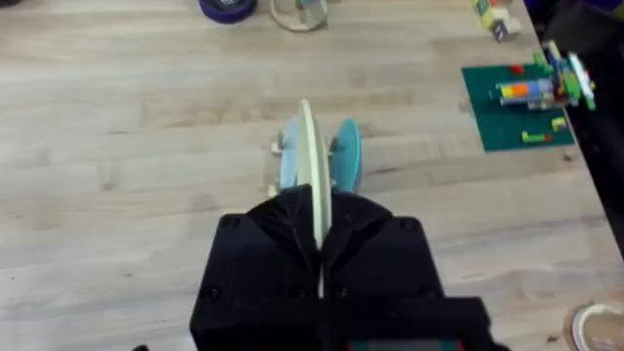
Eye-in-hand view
What's the distance to point [378, 113] from the camera position? No need to be exact.
0.59 metres

Checking: how far is the teal plate located at [348, 160] from my camera right now? No need to be exact.
0.47 metres

Compute the depth of point [336, 24] in camera coordinates. No need to be exact.
0.64 metres

point [23, 216] or point [393, 75] nearer to camera
Point [23, 216]

Estimate the distance between the camera and point [153, 116]. No need to be exact.
0.55 metres

Estimate depth: point [168, 46]. No need to be exact.
0.59 metres

camera to point [531, 181] distance pls
No need to be exact.
0.57 metres

How far is it from point [378, 113] over to the teal plate located at [348, 160]? No need to be exact.
0.16 metres

